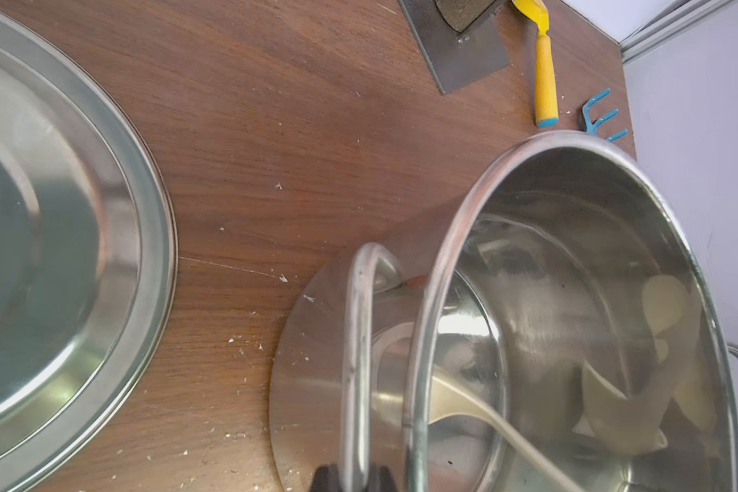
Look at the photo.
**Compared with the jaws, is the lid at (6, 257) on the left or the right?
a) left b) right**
a)

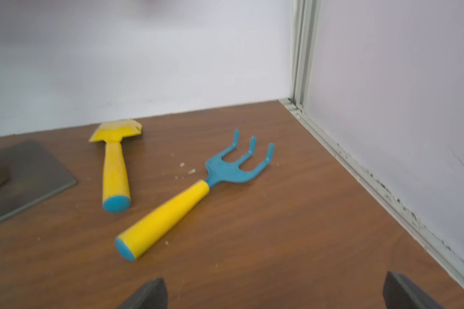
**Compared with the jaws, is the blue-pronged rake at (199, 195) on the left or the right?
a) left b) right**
a)

